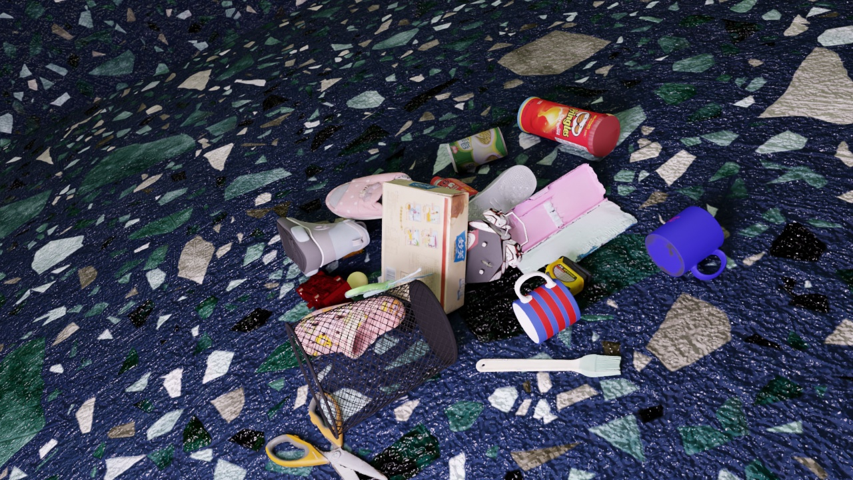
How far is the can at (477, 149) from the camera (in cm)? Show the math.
Opposite edges: (451, 159), (504, 140)
Actual size across the line of sight ≈ 12.5 cm
Size in pixels = √((504 − 451)² + (159 − 140)²) = 56 px
Focal length ≈ 610 px
Distance from the camera = focal length × actual size ÷ size in pixels = 610 × 12.5 ÷ 56 = 136.2 cm
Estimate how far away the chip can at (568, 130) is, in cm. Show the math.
Opposite edges: (519, 107), (617, 140)
Actual size across the line of sight ≈ 21.9 cm
Size in pixels = √((617 − 519)² + (140 − 107)²) = 103 px
Distance from the camera = focal length × actual size ÷ size in pixels = 610 × 21.9 ÷ 103 = 129.7 cm
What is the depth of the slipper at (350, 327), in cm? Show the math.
Opposite edges: (295, 334), (405, 312)
Actual size across the line of sight ≈ 19.1 cm
Size in pixels = √((405 − 295)² + (334 − 312)²) = 112 px
Distance from the camera = focal length × actual size ÷ size in pixels = 610 × 19.1 ÷ 112 = 104.0 cm
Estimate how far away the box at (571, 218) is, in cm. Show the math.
Opposite edges: (518, 268), (618, 205)
Actual size across the line of sight ≈ 21.3 cm
Size in pixels = √((618 − 518)² + (268 − 205)²) = 118 px
Distance from the camera = focal length × actual size ÷ size in pixels = 610 × 21.3 ÷ 118 = 110.1 cm
